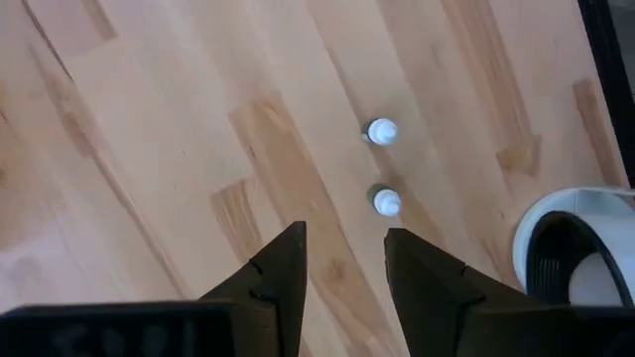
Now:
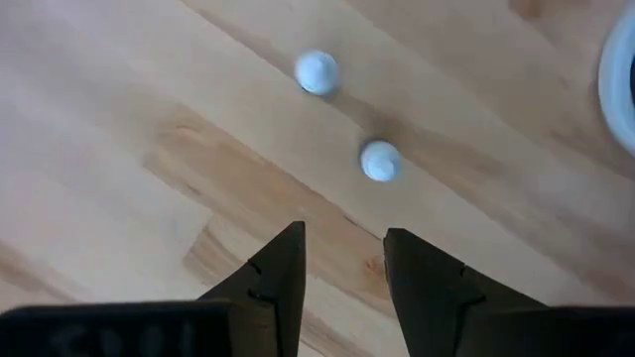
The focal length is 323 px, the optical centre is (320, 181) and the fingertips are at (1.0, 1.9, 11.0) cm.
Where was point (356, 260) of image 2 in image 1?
[327, 258]
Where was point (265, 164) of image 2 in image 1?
[309, 161]
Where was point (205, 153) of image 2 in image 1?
[275, 132]
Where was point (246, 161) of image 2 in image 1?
[298, 153]
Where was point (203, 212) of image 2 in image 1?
[248, 170]
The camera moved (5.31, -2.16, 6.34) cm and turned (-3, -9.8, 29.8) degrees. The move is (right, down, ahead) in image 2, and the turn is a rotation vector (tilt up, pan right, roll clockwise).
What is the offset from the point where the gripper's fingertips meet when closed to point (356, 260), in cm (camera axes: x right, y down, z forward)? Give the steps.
Same point in image 1: (327, 258)
Lens distortion: small
Corrected for the turn = (327, 258) rotated by (3, 9.8, -29.8) degrees = (414, 215)
Disparity in x = 414 - 356 = 58 px
Pixels from centre = 414 - 320 = 94 px
Depth = (focal length · move right - pixels from centre · move ahead) / disparity = (323 · 5.31 - 94 · 6.34) / 58 = (1715.13 - 595.96) / 58 = 1119.17 / 58 = 19.3 cm
Right of the camera = (x - centre x) · depth / focal length = (356 - 320) · 19.3 / 323 = 2.2 cm
Down from the camera = (y - centre y) · depth / focal length = (260 - 181) · 19.3 / 323 = 4.7 cm
Offset = (right, down, depth) - fingertips = (2.2, 4.7, 19.3) - (1.0, 1.9, 11.0) = (1.2, 2.8, 8.3) cm
Would closing now pinch that exact spot? no
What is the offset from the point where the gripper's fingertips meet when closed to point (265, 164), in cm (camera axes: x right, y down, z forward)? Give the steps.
Same point in image 1: (309, 161)
Lens distortion: small
Corrected for the turn = (309, 161) rotated by (3, 9.8, -29.8) degrees = (349, 139)
Disparity in x = 349 - 265 = 84 px
Pixels from centre = 349 - 320 = 29 px
Depth = (focal length · move right - pixels from centre · move ahead) / disparity = (323 · 5.31 - 29 · 6.34) / 84 = (1715.13 - 183.86) / 84 = 1531.27 / 84 = 18.2 cm
Right of the camera = (x - centre x) · depth / focal length = (265 - 320) · 18.2 / 323 = -3.1 cm
Down from the camera = (y - centre y) · depth / focal length = (164 - 181) · 18.2 / 323 = -1.0 cm
Offset = (right, down, depth) - fingertips = (-3.1, -1.0, 18.2) - (1.0, 1.9, 11.0) = (-4.1, -2.9, 7.2) cm
Would closing now pinch that exact spot? no
